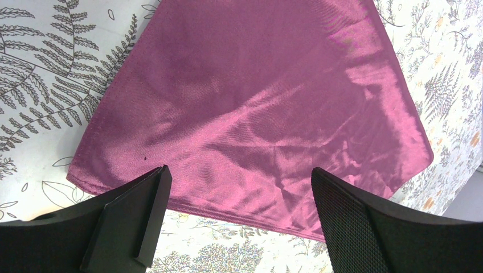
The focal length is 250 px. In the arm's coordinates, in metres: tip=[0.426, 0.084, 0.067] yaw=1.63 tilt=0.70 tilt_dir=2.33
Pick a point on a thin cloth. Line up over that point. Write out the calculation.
Thin cloth: at (257, 94)
Going straight down, the gripper lands at: (203, 139)
Error right in the image: about 0.049 m
Error up in the image: about 0.028 m
Image right, in the arm's axes = (cos(yaw), sin(yaw)) = (cos(1.63), sin(1.63)) = (-0.059, 0.998)
Image up, in the arm's axes = (-sin(yaw), cos(yaw)) = (-0.998, -0.059)
Move = error right * image right + error up * image up = 0.049 * (-0.059, 0.998) + 0.028 * (-0.998, -0.059) = (-0.031, 0.047) m
New position = tip + move = (0.426, 0.084) + (-0.031, 0.047) = (0.395, 0.131) m
Length of the move = sqrt((-0.031)^2 + 0.047^2) = 0.056 m
Lined up before moving (within 0.02 m)? 0.056 >= 0.02, so no
